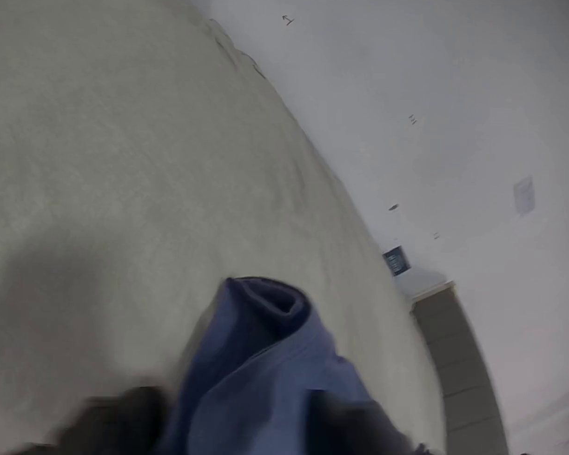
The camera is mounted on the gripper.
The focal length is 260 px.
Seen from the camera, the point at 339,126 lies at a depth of 1122 millimetres.
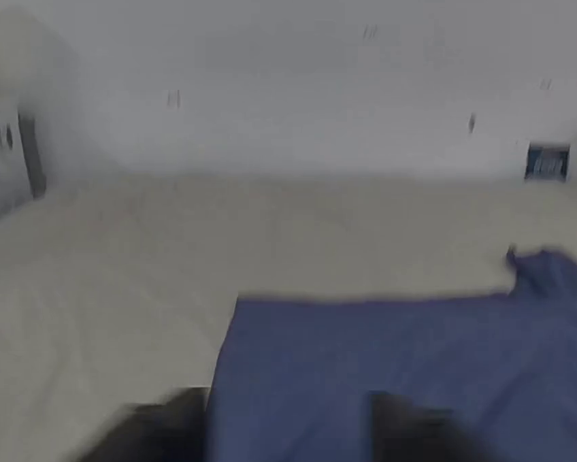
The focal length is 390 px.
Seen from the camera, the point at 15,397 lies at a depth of 364 millimetres.
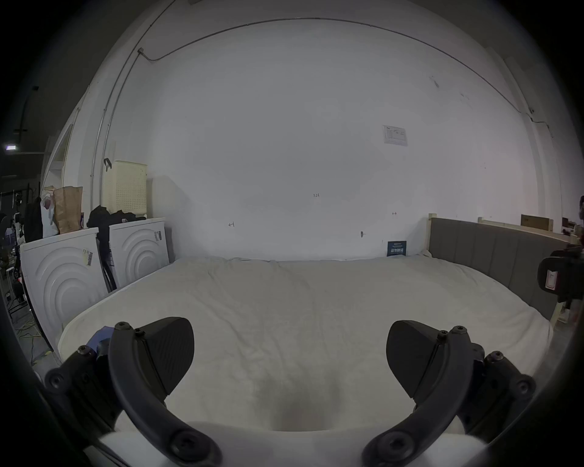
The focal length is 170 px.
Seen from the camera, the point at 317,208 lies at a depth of 1209 millimetres.
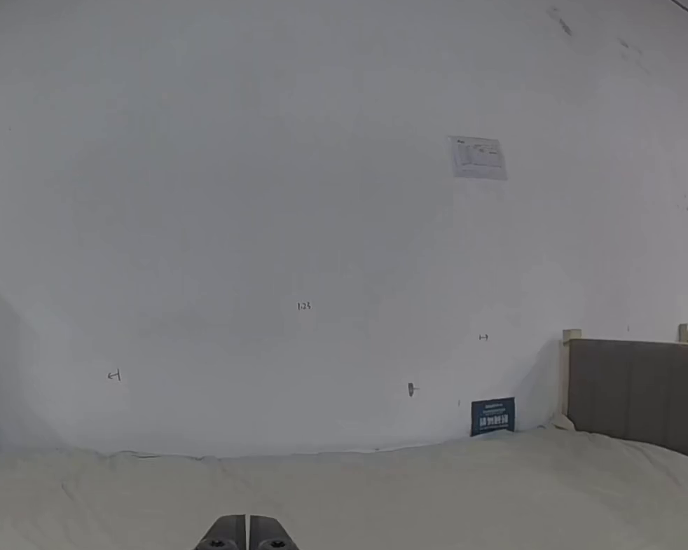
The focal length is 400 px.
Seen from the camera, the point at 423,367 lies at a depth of 1277 millimetres.
